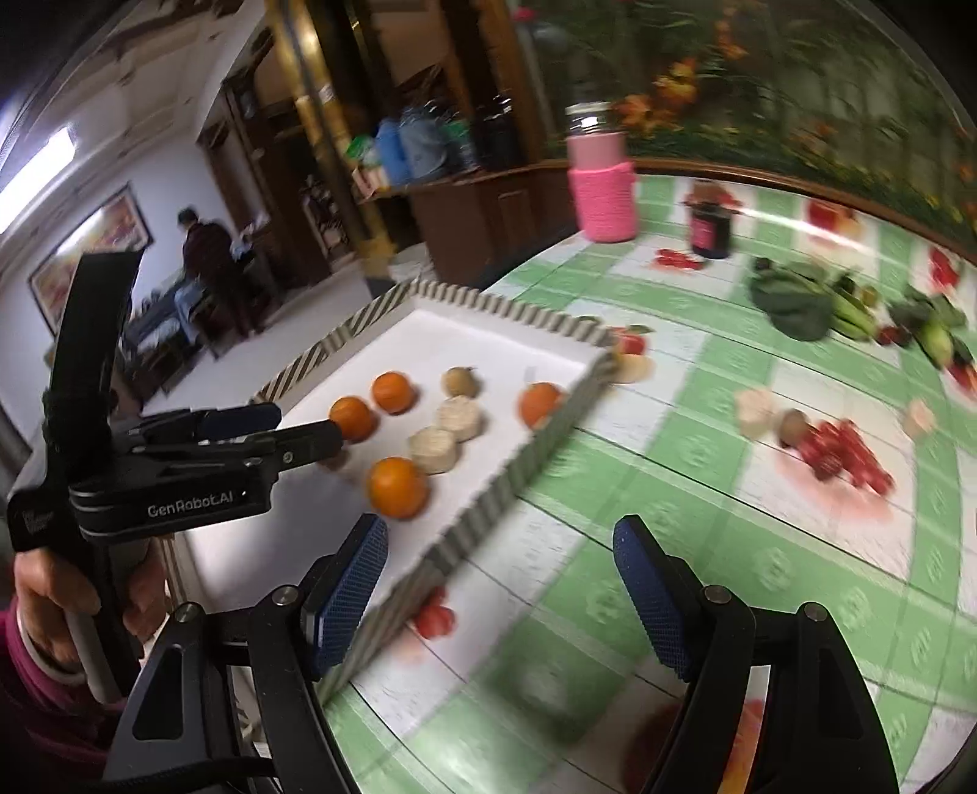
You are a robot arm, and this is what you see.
(1) I'd like to know the width of the orange located at x=398, y=486.
a. 34 mm
b. 104 mm
c. 60 mm
d. 20 mm
Solution: a.
(2) Please determine how far apart the orange located at x=398, y=486 and the tray located at x=422, y=329 are.
a. 703 mm
b. 370 mm
c. 195 mm
d. 1335 mm
Solution: c.
(3) Pick the nearer of the orange located at x=398, y=486 and the tray located at x=422, y=329.
a. the orange
b. the tray
Solution: a.
